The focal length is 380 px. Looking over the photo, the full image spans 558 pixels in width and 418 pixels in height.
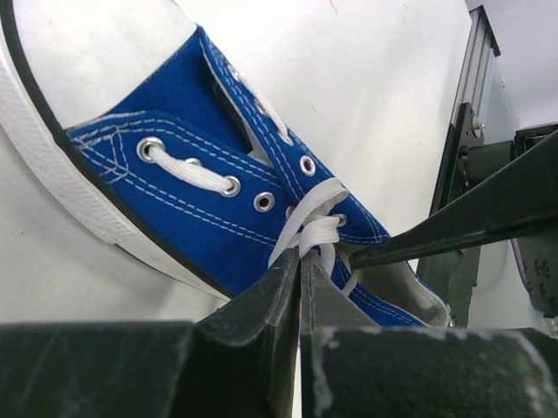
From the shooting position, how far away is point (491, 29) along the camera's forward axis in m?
0.583

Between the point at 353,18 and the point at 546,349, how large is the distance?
285 mm

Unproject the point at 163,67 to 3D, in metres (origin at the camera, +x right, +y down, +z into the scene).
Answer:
(-0.042, -0.052, 0.143)

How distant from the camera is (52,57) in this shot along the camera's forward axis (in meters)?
0.124

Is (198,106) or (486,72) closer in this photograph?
(198,106)

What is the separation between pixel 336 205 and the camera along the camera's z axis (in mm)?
175

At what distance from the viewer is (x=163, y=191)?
14.9cm

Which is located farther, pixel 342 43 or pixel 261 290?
pixel 342 43

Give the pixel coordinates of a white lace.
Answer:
[316, 233]

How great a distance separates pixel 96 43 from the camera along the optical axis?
0.426 ft

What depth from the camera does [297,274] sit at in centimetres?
11.5

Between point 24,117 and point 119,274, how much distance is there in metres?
0.070

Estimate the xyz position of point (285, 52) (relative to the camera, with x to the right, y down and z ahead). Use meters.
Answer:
(0.005, -0.103, 0.250)

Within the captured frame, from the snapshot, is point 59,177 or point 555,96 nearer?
point 59,177

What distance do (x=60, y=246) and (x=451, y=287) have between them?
36.9 centimetres

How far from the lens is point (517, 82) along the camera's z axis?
62.9 centimetres

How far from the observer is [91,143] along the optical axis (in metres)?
0.133

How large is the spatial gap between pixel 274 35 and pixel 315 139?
7.2 centimetres
